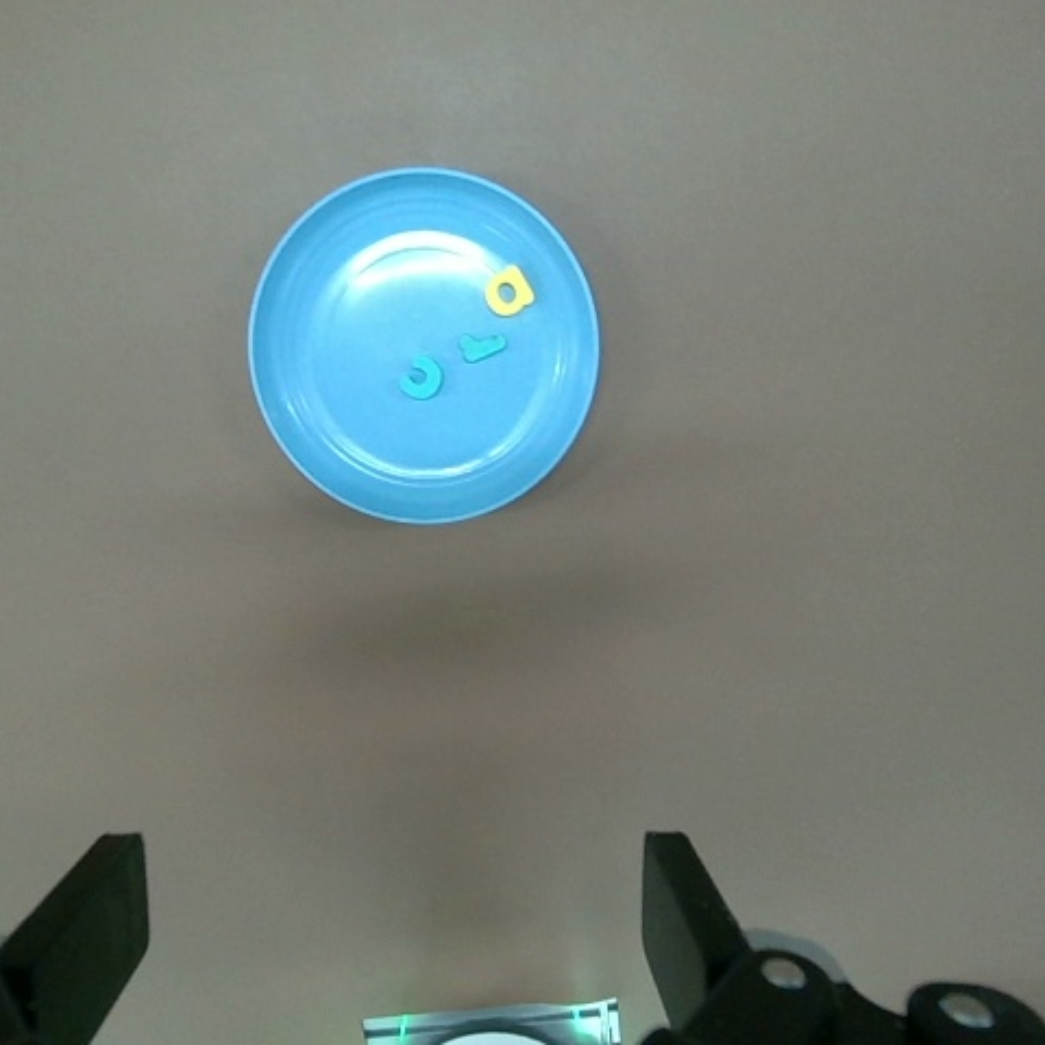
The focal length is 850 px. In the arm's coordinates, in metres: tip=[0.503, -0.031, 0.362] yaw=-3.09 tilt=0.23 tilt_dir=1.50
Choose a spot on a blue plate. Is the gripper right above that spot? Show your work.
Blue plate: pixel (427, 397)
Where the gripper would land: (450, 450)
Error right in the image: about -0.012 m
Error up in the image: about 0.032 m
Image right, in the arm's axes = (cos(yaw), sin(yaw)) = (cos(-3.09), sin(-3.09)) = (-0.999, -0.052)
Image up, in the arm's axes = (-sin(yaw), cos(yaw)) = (0.052, -0.999)
Move = error right * image right + error up * image up = -0.012 * (-0.999, -0.052) + 0.032 * (0.052, -0.999) = (0.014, -0.031) m
New position = tip + move = (0.503, -0.031) + (0.014, -0.031) = (0.517, -0.062) m
Distance to move = sqrt(0.014^2 + (-0.031)^2) = 0.034 m
Lined up (within 0.02 m)? 0.034 >= 0.02, so no
